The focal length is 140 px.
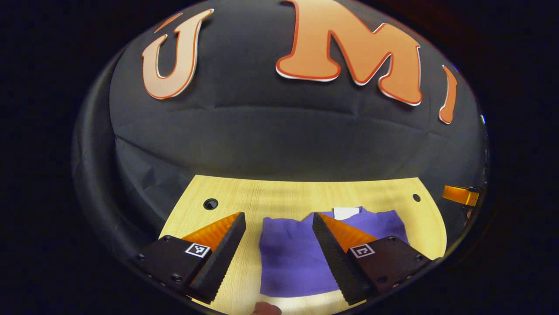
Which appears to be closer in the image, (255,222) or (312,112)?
(312,112)

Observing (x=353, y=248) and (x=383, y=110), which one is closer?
(x=353, y=248)

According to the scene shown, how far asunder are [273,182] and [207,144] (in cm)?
29.8

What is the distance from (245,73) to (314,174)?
422 millimetres

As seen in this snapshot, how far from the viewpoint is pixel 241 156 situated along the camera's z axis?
1.461 feet

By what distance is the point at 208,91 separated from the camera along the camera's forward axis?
0.28 metres

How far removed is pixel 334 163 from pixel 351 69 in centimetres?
32.9

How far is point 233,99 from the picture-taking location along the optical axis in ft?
0.97

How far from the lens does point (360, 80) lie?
221mm

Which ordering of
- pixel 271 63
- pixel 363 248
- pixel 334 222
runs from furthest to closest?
pixel 271 63, pixel 334 222, pixel 363 248

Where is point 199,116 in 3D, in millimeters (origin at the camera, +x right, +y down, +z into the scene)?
(-228, -143, 334)

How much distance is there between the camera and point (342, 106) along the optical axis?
0.29 meters

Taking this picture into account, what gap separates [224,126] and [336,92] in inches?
11.97

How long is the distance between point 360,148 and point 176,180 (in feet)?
2.77

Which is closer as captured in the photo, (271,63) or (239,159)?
(271,63)

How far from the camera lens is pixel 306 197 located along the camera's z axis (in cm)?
48.4

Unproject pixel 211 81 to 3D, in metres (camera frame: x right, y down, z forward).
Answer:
(-0.166, -0.218, 0.257)

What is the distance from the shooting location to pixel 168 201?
1.929 ft

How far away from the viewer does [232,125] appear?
35.5cm

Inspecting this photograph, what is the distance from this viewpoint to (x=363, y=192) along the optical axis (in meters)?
0.48

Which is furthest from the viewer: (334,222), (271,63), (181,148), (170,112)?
(181,148)

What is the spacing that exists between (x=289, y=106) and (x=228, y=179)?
0.43 m

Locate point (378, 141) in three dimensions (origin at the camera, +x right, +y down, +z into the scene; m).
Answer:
(0.303, -0.067, 0.343)
